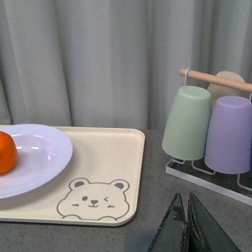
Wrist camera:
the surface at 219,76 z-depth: 23.4 inches
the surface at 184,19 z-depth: 24.5 inches
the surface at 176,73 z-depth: 26.6 inches
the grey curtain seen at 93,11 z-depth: 24.3 inches
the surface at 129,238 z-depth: 17.9 inches
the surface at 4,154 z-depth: 22.9 inches
